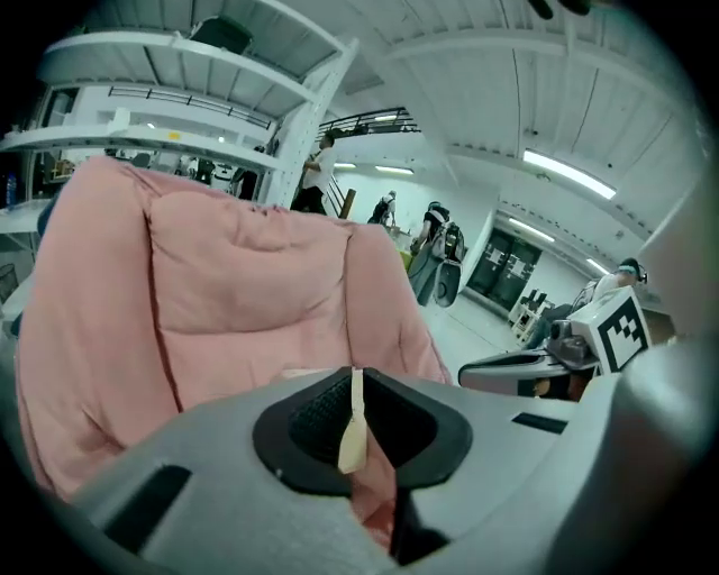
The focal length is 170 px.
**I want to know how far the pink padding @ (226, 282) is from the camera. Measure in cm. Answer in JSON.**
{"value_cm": 21.0}

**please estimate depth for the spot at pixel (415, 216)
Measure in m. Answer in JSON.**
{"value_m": 4.066}

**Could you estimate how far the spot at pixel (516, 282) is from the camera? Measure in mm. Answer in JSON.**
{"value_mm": 4454}

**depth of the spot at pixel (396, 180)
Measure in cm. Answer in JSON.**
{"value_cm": 420.7}

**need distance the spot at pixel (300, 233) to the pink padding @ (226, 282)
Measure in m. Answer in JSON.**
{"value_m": 0.159}

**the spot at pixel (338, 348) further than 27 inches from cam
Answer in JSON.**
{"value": false}

